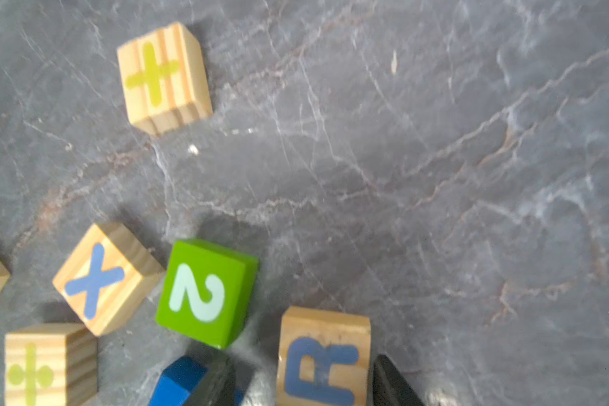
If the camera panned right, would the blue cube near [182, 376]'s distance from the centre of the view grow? yes
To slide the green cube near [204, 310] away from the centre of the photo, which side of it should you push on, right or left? right
